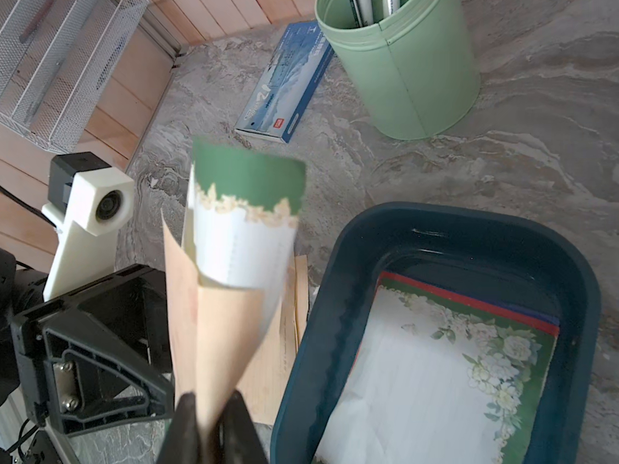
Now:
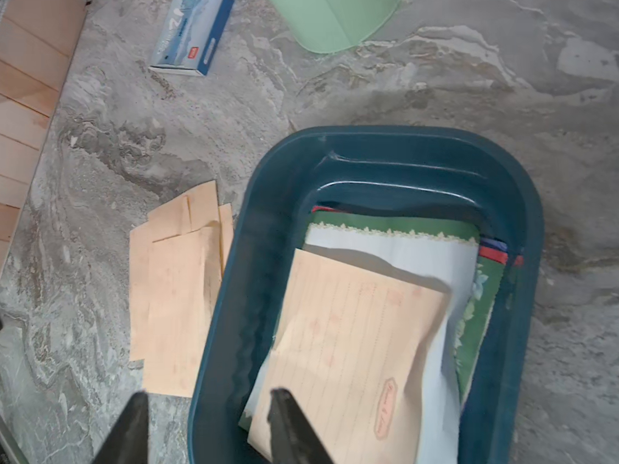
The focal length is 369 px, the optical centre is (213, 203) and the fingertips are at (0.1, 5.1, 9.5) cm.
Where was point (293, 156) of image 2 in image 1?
[376, 224]
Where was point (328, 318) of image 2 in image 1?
[400, 368]
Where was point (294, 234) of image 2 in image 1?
[368, 289]
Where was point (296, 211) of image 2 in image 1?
[371, 270]
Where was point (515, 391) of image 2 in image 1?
[574, 449]
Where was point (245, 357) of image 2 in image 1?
[321, 392]
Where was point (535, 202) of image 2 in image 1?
[595, 288]
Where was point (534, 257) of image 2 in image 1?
[592, 334]
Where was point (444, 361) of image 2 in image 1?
[504, 416]
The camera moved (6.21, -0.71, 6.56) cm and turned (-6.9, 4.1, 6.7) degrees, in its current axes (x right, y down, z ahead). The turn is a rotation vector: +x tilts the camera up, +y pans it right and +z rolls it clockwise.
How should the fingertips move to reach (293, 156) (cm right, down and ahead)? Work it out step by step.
Match in image 1: (376, 224)
Lens distortion: small
With the camera's turn undone = (376, 224) rotated by (6.9, -4.1, -6.7) degrees = (345, 162)
Shift in x = 345 - 293 = 52 px
Pixels from centre = 345 - 213 = 132 px
Depth = (focal length * move right - pixels from centre * move ahead) / shift = (369 * 6.21 - 132 * 6.56) / 52 = (2291.49 - 865.92) / 52 = 1425.57 / 52 = 27.4 cm
Right of the camera ≈ 5.9 cm
Down from the camera ≈ -3.3 cm
Offset = (right, down, depth) - fingertips = (5.9, -3.3, 27.4) - (0.1, 5.1, 9.5) = (5.8, -8.4, 17.9) cm
Is that point where the fingertips would close? no
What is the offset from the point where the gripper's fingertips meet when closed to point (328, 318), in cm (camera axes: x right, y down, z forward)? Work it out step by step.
Match in image 1: (400, 368)
Lens distortion: small
With the camera's turn undone = (400, 368) rotated by (6.9, -4.1, -6.7) degrees = (375, 293)
Shift in x = 375 - 328 = 47 px
Pixels from centre = 375 - 213 = 162 px
Depth = (focal length * move right - pixels from centre * move ahead) / shift = (369 * 6.21 - 162 * 6.56) / 47 = (2291.49 - 1062.72) / 47 = 1228.77 / 47 = 26.1 cm
Right of the camera ≈ 8.2 cm
Down from the camera ≈ 7.6 cm
Offset = (right, down, depth) - fingertips = (8.2, 7.6, 26.1) - (0.1, 5.1, 9.5) = (8.1, 2.5, 16.6) cm
Is that point where the fingertips would close? no
